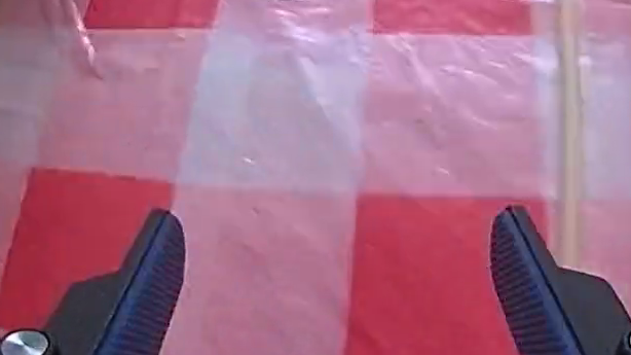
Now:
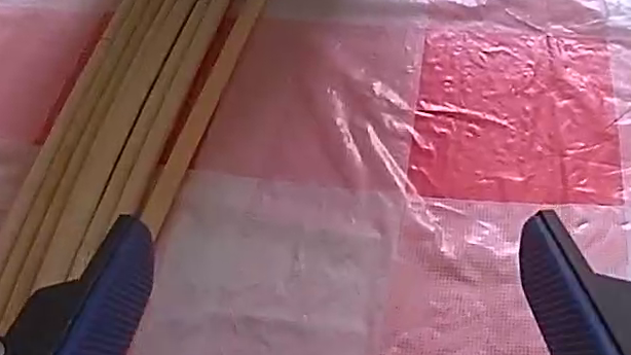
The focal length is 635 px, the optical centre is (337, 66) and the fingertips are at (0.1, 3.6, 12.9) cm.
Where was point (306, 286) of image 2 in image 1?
[15, 87]
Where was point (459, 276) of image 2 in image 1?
[96, 75]
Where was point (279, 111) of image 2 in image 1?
out of view
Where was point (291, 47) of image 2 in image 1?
out of view
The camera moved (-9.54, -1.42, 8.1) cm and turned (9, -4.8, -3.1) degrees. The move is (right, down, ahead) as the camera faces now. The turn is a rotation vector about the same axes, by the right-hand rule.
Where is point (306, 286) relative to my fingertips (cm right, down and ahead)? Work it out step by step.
In image 1: (15, 87)
Lens distortion: too large to triangulate
Depth by eye: about 13.9 cm
Right of the camera: about -0.7 cm
Down from the camera: about 5.0 cm
From the fingertips = (right, down, depth) - fingertips = (-0.7, 5.0, 13.9) - (0.1, 3.6, 12.9) = (-0.8, 1.4, 1.0) cm
Between the fingers? maybe
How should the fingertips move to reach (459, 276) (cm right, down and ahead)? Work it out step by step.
In image 1: (96, 75)
Lens distortion: too large to triangulate
Depth by eye: about 13.6 cm
Right of the camera: about 2.8 cm
Down from the camera: about 4.7 cm
From the fingertips = (right, down, depth) - fingertips = (2.8, 4.7, 13.6) - (0.1, 3.6, 12.9) = (2.7, 1.1, 0.7) cm
Between the fingers? maybe
